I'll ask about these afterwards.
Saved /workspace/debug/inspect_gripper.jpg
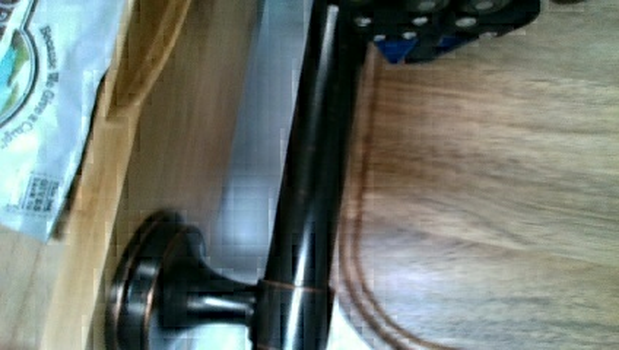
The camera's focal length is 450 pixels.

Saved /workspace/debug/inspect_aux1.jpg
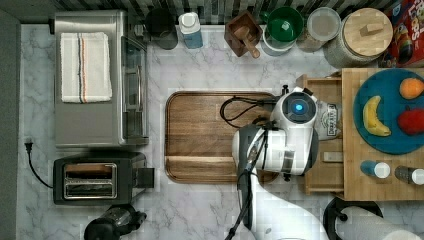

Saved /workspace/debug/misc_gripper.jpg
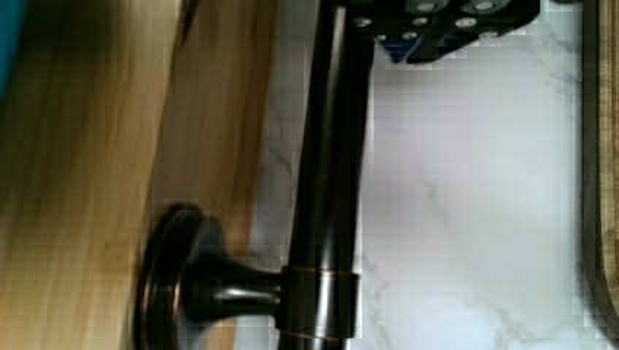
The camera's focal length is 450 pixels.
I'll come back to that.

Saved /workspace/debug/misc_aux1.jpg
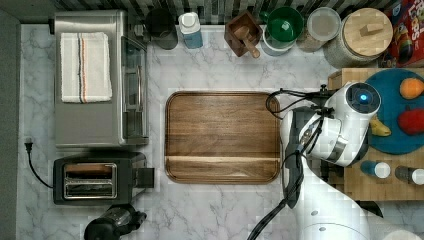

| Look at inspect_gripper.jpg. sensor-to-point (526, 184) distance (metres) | 0.210 |
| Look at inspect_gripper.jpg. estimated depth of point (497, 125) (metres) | 0.216 |
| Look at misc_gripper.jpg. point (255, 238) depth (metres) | 0.238 |
